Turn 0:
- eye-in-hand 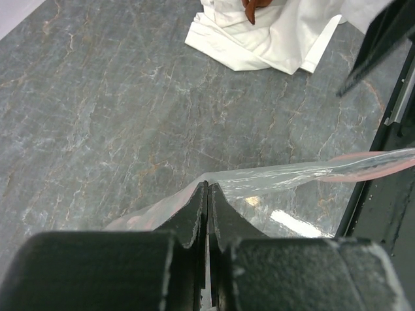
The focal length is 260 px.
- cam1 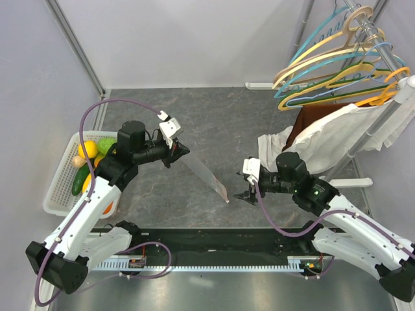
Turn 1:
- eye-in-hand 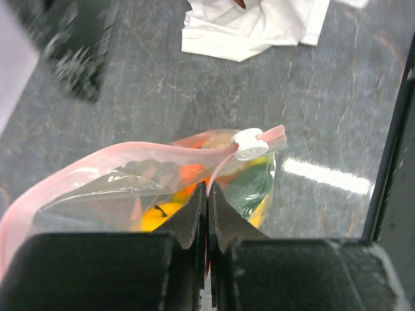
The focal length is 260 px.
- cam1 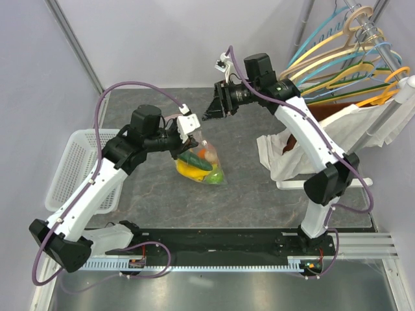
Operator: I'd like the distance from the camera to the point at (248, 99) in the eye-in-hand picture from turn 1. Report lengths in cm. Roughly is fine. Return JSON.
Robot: {"estimate_cm": 45}
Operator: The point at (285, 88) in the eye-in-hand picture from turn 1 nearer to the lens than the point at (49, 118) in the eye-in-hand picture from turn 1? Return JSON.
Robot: {"estimate": true}
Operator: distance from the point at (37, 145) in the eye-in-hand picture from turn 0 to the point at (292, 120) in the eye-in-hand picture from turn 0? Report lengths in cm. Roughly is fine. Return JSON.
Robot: {"estimate_cm": 43}
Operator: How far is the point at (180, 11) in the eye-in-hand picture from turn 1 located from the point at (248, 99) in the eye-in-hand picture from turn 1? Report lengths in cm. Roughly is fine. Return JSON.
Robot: {"estimate_cm": 24}
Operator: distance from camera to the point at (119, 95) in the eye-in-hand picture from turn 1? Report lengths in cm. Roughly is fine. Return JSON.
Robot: {"estimate_cm": 50}
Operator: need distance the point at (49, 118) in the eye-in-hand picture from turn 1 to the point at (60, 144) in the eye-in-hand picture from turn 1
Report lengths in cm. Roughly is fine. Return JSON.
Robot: {"estimate_cm": 7}
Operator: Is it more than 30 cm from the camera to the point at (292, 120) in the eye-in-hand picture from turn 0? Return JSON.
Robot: {"estimate": true}
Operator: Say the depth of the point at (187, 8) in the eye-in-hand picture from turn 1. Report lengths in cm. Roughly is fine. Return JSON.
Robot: {"estimate_cm": 52}
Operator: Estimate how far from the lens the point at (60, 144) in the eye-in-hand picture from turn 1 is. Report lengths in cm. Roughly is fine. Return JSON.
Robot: {"estimate_cm": 50}
